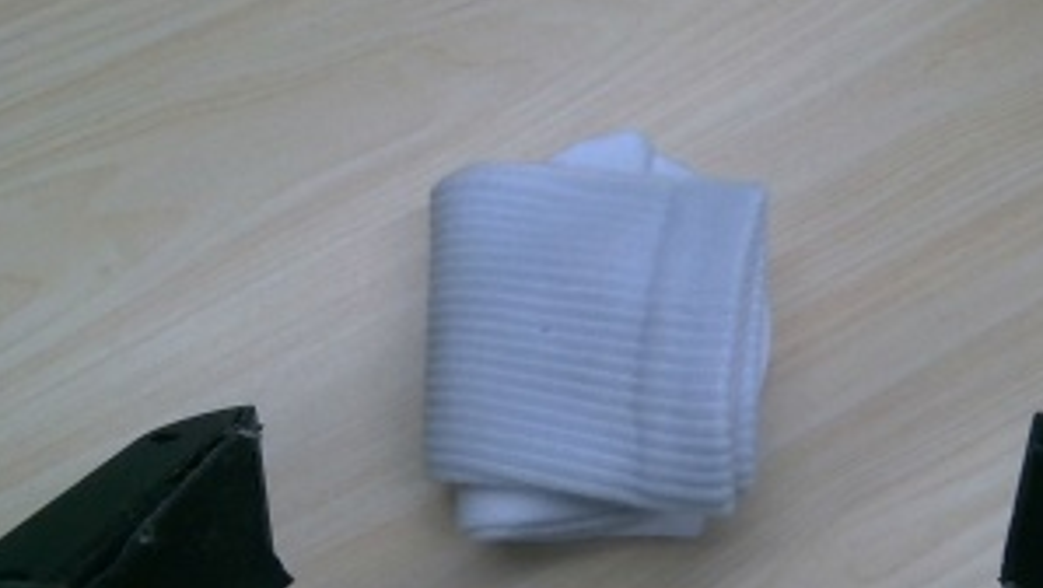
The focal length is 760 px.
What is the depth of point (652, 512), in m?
0.166
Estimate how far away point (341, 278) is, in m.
0.200
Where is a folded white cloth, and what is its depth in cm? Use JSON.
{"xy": [596, 351], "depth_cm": 15.8}
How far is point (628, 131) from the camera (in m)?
0.199
